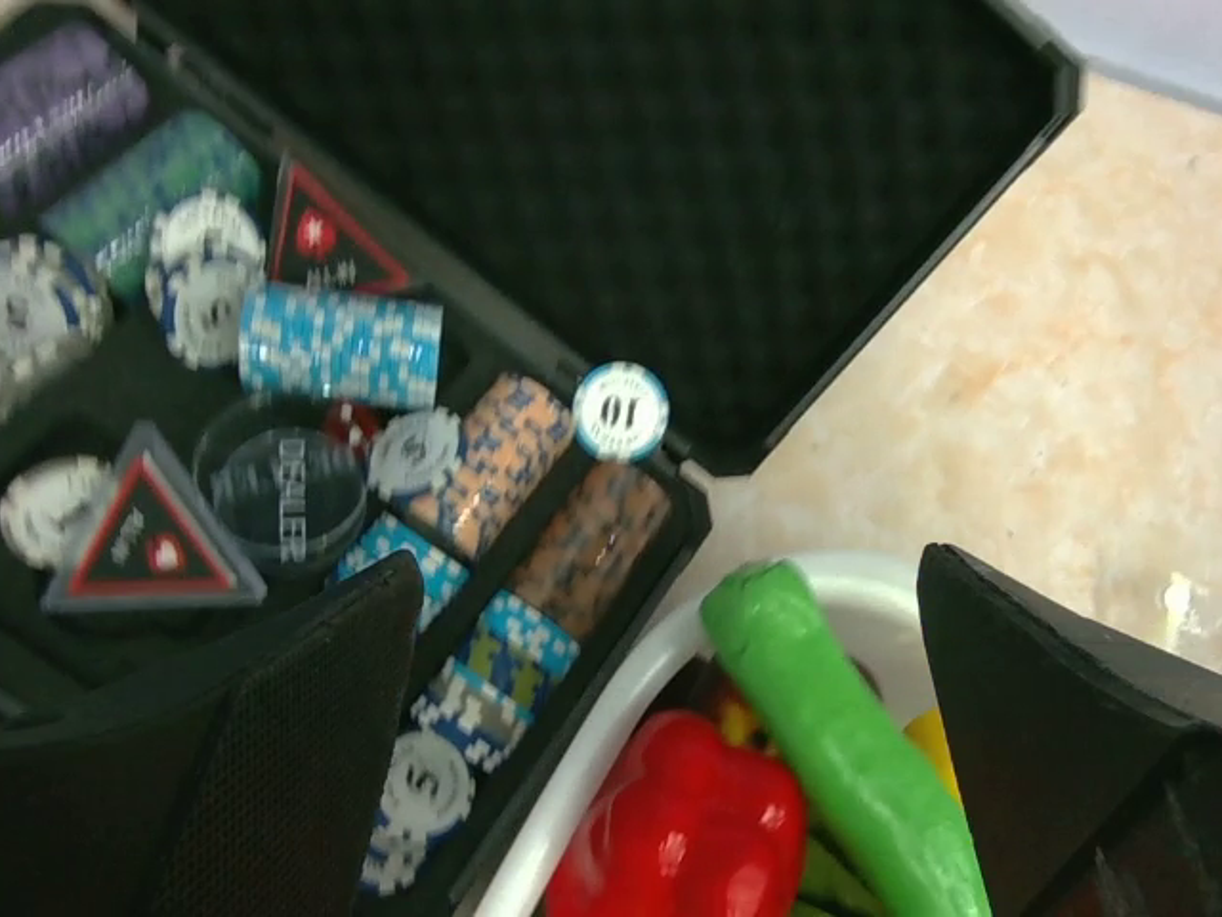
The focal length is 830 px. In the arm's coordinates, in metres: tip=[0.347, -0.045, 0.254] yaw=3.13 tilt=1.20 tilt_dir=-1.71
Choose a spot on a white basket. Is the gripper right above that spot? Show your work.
White basket: at (860, 581)
Spot straight below the gripper: (522, 644)
Gap right in the image ≈ 0.090 m
Gap up in the image ≈ 0.015 m
Image right, in the arm's axes = (cos(yaw), sin(yaw)) = (cos(3.13), sin(3.13)) = (-1.000, 0.012)
Image up, in the arm's axes = (-sin(yaw), cos(yaw)) = (-0.012, -1.000)
Move = gap right · image right + gap up · image up = 0.090 · (-1.000, 0.012) + 0.015 · (-0.012, -1.000) = (-0.090, -0.014) m
New position = tip + move = (0.347, -0.045) + (-0.090, -0.014) = (0.257, -0.059) m
Length of the move = √((-0.090)² + (-0.014)²) = 0.091 m
Lined up (within 0.02 m)? 0.091 ≥ 0.02, so no
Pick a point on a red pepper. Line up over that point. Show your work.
Red pepper: at (686, 849)
Spot straight below the gripper: (522, 644)
Gap right in the image ≈ 0.026 m
Gap up in the image ≈ -0.056 m
Image right, in the arm's axes = (cos(yaw), sin(yaw)) = (cos(3.13), sin(3.13)) = (-1.000, 0.012)
Image up, in the arm's axes = (-sin(yaw), cos(yaw)) = (-0.012, -1.000)
Move = gap right · image right + gap up · image up = 0.026 · (-1.000, 0.012) + (-0.056) · (-0.012, -1.000) = (-0.025, 0.056) m
New position = tip + move = (0.347, -0.045) + (-0.025, 0.056) = (0.322, 0.011) m
Length of the move = √((-0.025)² + 0.056²) = 0.061 m
Lined up before the move (within 0.02 m)? 0.061 ≥ 0.02, so no
